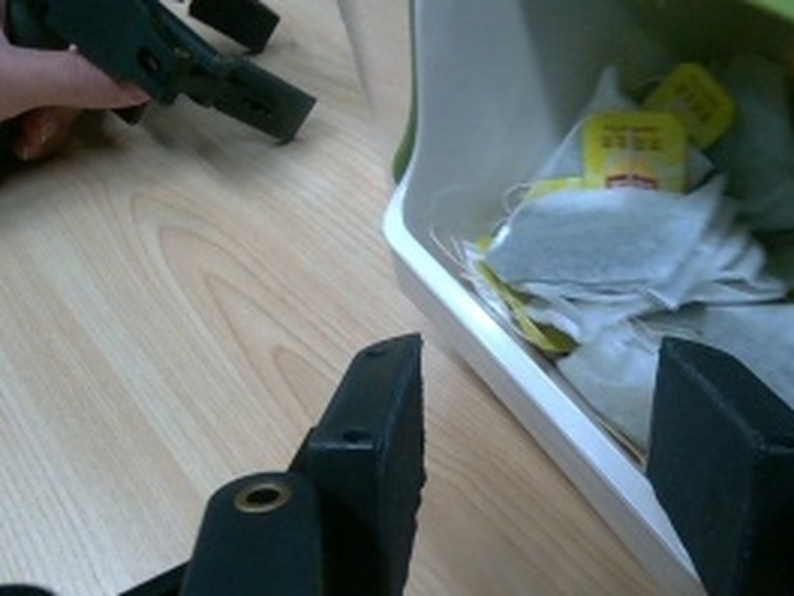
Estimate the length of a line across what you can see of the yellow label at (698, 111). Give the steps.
Actual size ≈ 2.3 cm
Endpoints: (666, 79), (721, 135)
Size in the image = √((721 − 666)² + (135 − 79)²) = 78 px
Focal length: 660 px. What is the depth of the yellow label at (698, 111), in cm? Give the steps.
Depth = focal length × actual size ÷ size in the image = 660 × 2.3 ÷ 78 = 19.5 cm
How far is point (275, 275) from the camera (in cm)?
24.9
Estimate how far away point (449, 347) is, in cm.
22.2
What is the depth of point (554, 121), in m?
0.192
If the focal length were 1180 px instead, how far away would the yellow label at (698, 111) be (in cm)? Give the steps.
Depth = focal length × actual size ÷ size in the image = 1180 × 2.3 ÷ 78 = 34.8 cm
